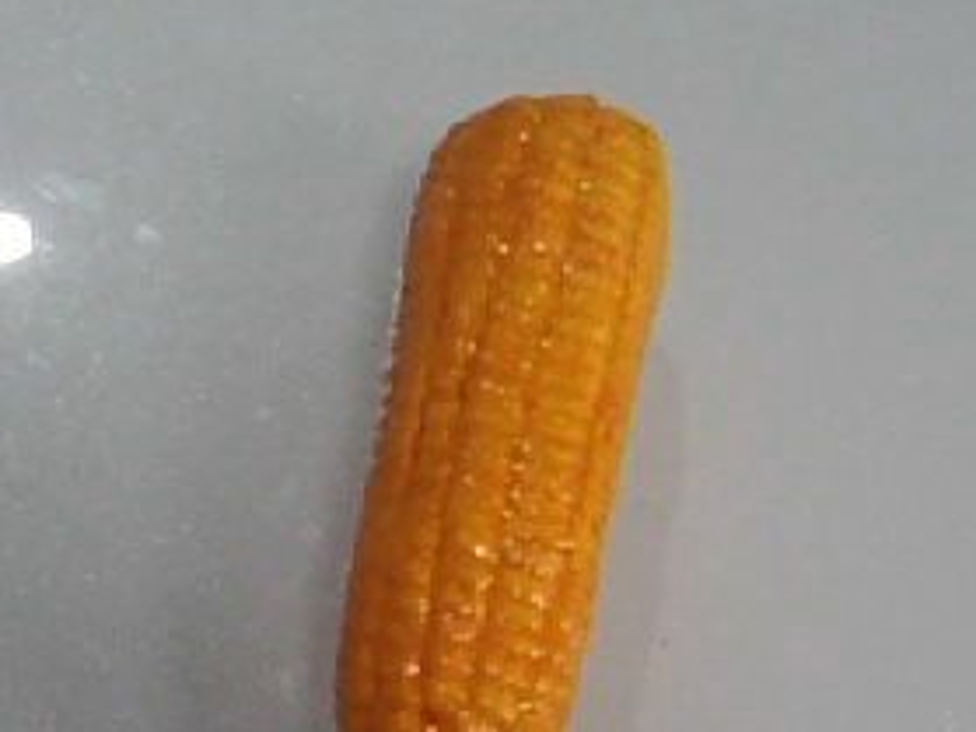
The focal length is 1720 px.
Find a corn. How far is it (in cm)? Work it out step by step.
Pixel: (501, 478)
Edges: (371, 468), (612, 511)
Size in the image = √((612 − 371)² + (511 − 468)²) = 245 px
Physical size ≈ 3.9 cm
Distance = focal length × physical size ÷ size in the image = 1720 × 3.9 ÷ 245 = 27.4 cm
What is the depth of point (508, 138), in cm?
28.7
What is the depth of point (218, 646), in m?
0.302
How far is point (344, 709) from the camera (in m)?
0.274
